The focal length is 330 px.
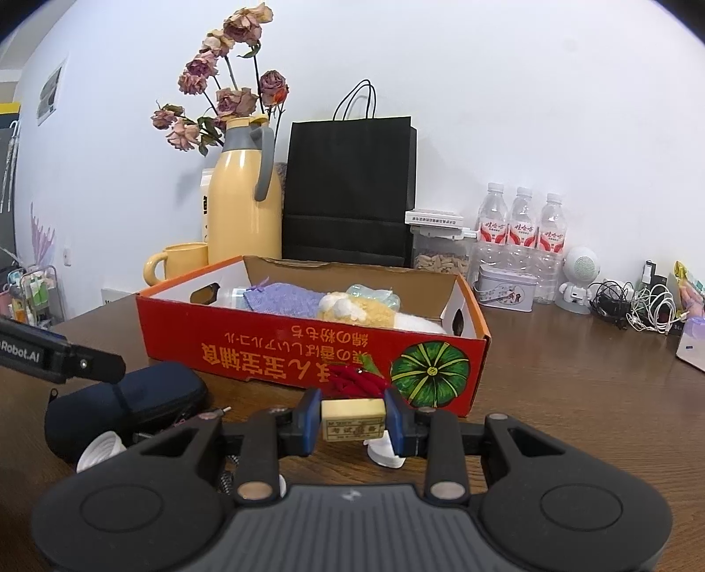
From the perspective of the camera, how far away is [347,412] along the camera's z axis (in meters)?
0.123

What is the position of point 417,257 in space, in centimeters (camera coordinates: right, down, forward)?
(11.6, -10.7, 57.1)

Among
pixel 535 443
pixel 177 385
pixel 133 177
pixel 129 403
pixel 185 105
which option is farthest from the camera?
pixel 133 177

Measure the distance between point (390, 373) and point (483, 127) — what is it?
1.942 ft

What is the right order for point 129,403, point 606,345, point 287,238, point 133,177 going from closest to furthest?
point 129,403, point 606,345, point 287,238, point 133,177

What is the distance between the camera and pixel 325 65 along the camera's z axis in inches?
23.72

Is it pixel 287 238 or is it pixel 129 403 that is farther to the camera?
pixel 287 238

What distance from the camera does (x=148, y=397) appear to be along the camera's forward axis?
0.200 metres

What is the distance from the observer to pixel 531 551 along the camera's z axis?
3.6 cm

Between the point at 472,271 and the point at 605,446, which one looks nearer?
the point at 605,446

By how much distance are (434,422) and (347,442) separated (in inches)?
5.54

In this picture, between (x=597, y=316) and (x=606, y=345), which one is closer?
(x=606, y=345)

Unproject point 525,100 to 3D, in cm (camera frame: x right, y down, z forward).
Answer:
(36.4, -45.7, 50.7)

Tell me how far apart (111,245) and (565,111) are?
1.480 metres

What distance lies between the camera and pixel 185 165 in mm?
792

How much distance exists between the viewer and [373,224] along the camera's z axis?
58.5 centimetres

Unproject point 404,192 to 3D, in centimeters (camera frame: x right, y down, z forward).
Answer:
(9.0, -22.0, 54.6)

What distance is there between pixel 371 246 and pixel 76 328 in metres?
0.527

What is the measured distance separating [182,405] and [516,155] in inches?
27.58

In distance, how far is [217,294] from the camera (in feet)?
1.358

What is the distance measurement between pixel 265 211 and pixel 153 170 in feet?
2.146

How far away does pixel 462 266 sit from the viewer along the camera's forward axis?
0.545 m

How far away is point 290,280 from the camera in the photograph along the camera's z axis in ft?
1.577
